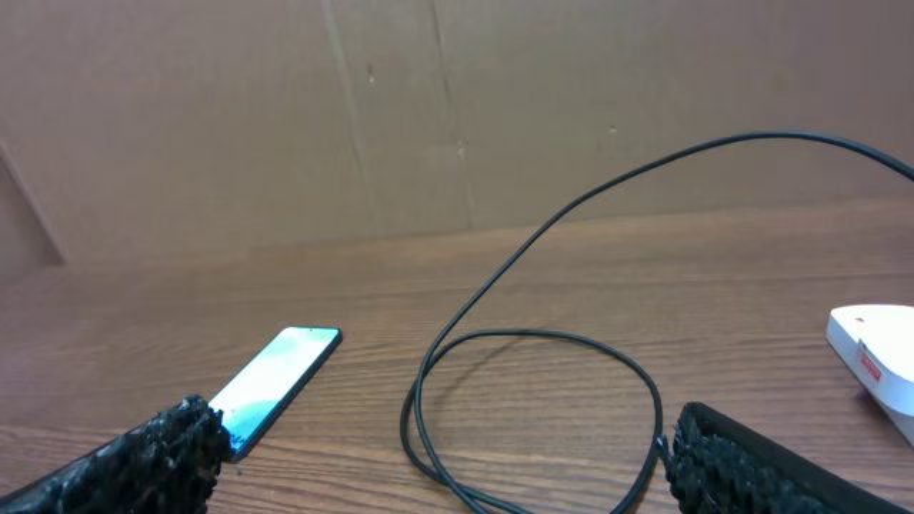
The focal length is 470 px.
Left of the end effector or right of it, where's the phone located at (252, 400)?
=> Left, that's it.
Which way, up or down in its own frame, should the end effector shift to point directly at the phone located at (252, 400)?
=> Move the gripper down.
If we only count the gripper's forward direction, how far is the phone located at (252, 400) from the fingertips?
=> Around 23 cm forward.
